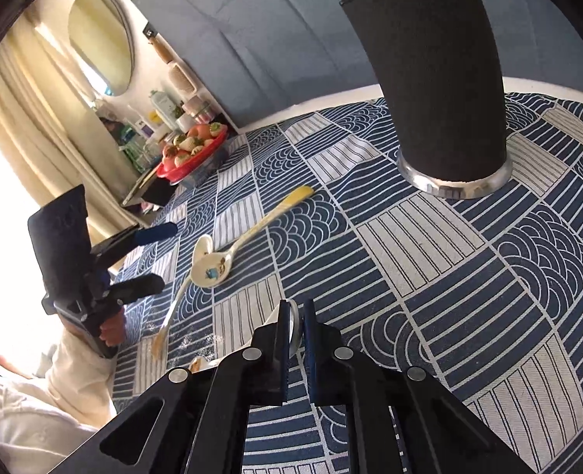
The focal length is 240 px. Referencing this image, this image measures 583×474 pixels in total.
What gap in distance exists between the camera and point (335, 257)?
0.589ft

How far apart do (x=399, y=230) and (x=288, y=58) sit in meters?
0.446

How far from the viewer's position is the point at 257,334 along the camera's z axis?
0.297 ft

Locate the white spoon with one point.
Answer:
[289,320]

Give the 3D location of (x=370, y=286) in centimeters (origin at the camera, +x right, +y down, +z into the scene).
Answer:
(5.2, 3.2, 15.0)

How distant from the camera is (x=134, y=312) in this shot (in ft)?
0.977

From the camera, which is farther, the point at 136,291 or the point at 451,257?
the point at 136,291

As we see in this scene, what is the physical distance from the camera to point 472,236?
0.420ft

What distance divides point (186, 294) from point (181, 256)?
0.276 feet

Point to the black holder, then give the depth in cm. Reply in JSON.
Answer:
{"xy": [435, 87], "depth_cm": 10.5}

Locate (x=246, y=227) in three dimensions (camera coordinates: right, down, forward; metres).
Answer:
(-0.052, -0.011, 0.270)

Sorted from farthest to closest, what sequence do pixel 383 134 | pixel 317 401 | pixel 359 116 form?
pixel 359 116
pixel 383 134
pixel 317 401

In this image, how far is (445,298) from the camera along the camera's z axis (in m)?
0.117

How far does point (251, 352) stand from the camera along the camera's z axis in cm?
7.7

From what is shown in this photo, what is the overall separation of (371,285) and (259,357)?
99 mm

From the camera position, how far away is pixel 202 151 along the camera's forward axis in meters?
0.401

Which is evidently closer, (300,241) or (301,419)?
(301,419)

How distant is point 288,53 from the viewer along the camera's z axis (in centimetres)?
38.7

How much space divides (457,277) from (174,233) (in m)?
0.271
